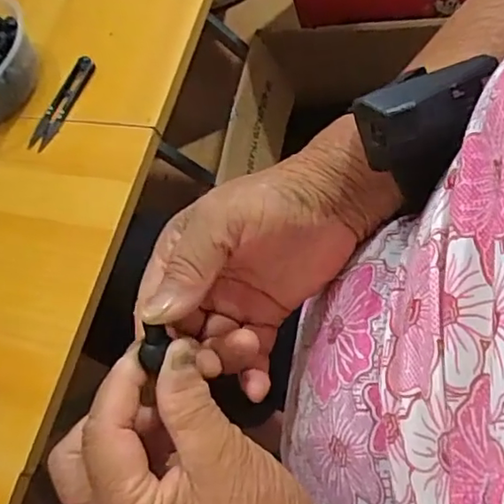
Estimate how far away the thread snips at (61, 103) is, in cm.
54.5
